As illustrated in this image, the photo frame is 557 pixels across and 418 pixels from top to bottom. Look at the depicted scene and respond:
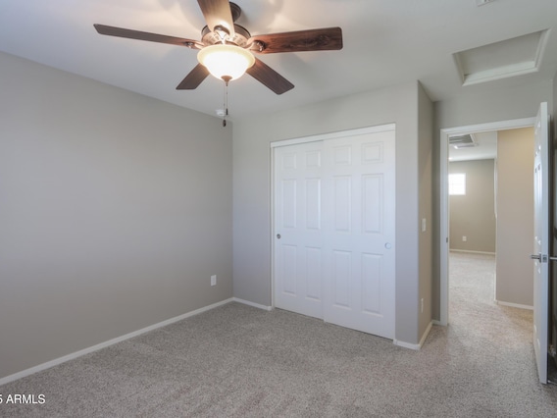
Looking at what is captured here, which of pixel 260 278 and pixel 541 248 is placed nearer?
pixel 541 248

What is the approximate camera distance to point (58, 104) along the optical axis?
2.60m

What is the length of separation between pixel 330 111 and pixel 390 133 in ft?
2.34

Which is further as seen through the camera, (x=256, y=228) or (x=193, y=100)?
(x=256, y=228)

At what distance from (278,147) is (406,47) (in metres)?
1.93

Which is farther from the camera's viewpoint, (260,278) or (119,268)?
(260,278)

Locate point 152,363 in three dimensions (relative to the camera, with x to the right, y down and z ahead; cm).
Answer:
(-104, 129, 257)

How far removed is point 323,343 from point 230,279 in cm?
170

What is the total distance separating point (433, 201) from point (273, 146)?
1.97 metres

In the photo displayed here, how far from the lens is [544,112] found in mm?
2100

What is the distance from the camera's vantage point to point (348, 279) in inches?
125

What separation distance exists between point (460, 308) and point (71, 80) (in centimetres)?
480

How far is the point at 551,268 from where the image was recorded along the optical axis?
2558mm

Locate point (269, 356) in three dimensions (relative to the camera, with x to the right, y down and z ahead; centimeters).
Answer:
(-8, 128, 264)

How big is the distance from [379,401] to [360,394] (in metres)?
0.14

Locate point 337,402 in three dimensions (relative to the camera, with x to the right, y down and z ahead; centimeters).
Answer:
(40, 130, 202)

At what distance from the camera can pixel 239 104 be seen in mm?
3456

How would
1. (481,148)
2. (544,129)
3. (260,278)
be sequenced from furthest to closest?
1. (481,148)
2. (260,278)
3. (544,129)

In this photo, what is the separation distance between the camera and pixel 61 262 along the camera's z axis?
2.61 meters

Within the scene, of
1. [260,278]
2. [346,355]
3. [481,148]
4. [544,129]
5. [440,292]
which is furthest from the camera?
[481,148]

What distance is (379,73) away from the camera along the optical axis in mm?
2566

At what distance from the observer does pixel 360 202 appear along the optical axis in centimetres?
307

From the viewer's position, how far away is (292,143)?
3625 millimetres
